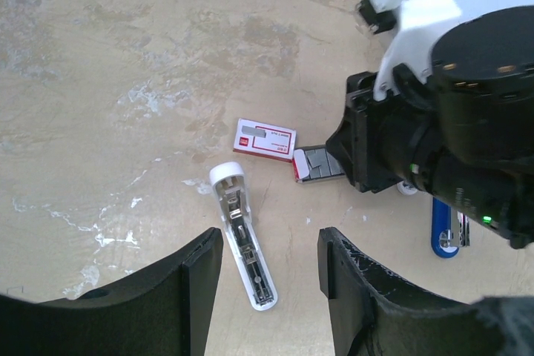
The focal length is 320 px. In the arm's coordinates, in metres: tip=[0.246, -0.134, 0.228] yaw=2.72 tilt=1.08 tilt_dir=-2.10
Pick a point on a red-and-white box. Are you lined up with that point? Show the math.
Red-and-white box: pixel (263, 140)
Spot straight below the gripper: (244, 248)
Gap right in the picture ≈ 0.017 m
Gap up in the picture ≈ 0.121 m
Picture right, in the arm's axes = (cos(yaw), sin(yaw)) = (cos(2.72), sin(2.72)) = (-0.912, 0.409)
Picture up, in the arm's axes = (-sin(yaw), cos(yaw)) = (-0.409, -0.912)
Move = gap right · picture right + gap up · picture up = 0.017 · (-0.912, 0.409) + 0.121 · (-0.409, -0.912) = (-0.065, -0.103) m
New position = tip + move = (0.246, -0.134) + (-0.065, -0.103) = (0.181, -0.237) m
Distance to move = √((-0.065)² + (-0.103)²) = 0.122 m
Lined up (within 0.02 m)? 0.122 ≥ 0.02, so no
